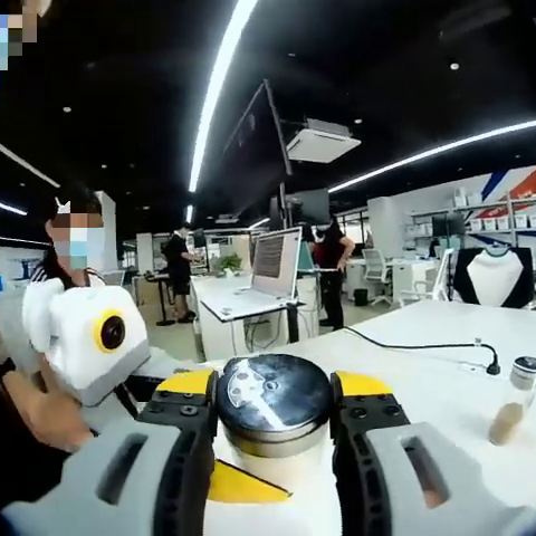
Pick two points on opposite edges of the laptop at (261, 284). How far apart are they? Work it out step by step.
Physical size ≈ 33.9 cm
Edges: (227, 321), (300, 245)
Size in pixels = √((300 − 227)² + (321 − 245)²) = 105 px
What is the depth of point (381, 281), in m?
3.52
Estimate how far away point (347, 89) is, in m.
2.14
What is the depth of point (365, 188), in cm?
536.7
